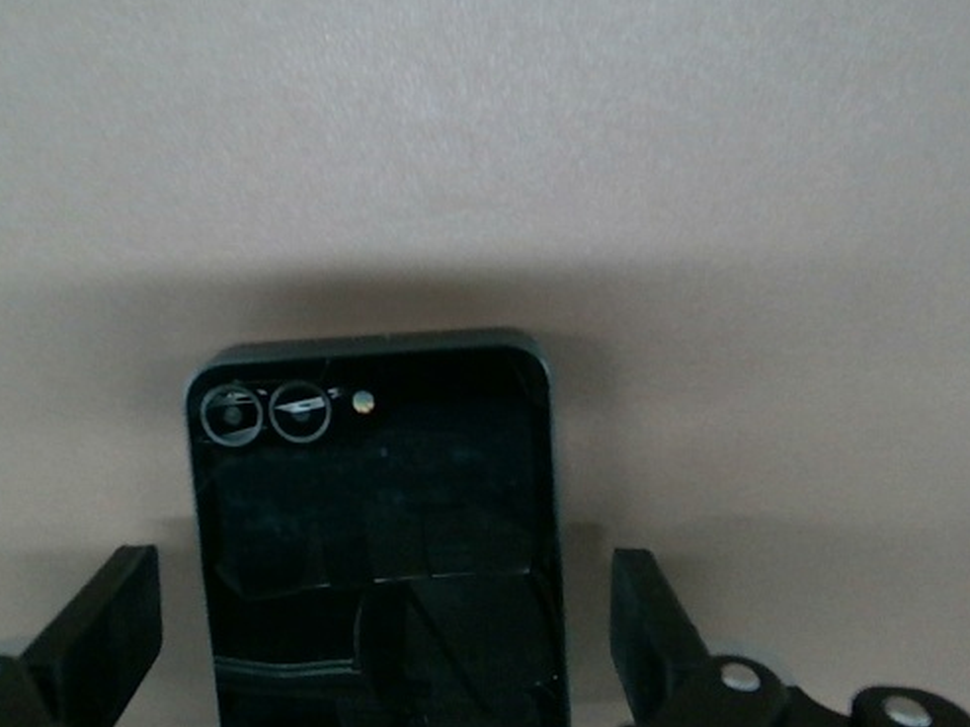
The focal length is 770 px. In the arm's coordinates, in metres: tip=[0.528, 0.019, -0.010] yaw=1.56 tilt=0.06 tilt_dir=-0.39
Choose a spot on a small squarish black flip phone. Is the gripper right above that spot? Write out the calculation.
Small squarish black flip phone: pixel (378, 556)
Going straight down, the gripper lands at: (386, 566)
Error right in the image ≈ 0.001 m
Error up in the image ≈ 0.014 m
Image right, in the arm's axes = (cos(yaw), sin(yaw)) = (cos(1.56), sin(1.56)) = (0.011, 1.000)
Image up, in the arm's axes = (-sin(yaw), cos(yaw)) = (-1.000, 0.011)
Move = error right × image right + error up × image up = 0.001 × (0.011, 1.000) + 0.014 × (-1.000, 0.011) = (-0.014, 0.001) m
New position = tip + move = (0.528, 0.019) + (-0.014, 0.001) = (0.514, 0.020) m
Distance to move = √((-0.014)² + 0.001²) = 0.014 m
Lined up (within 0.02 m)? 0.014 < 0.02, so yes
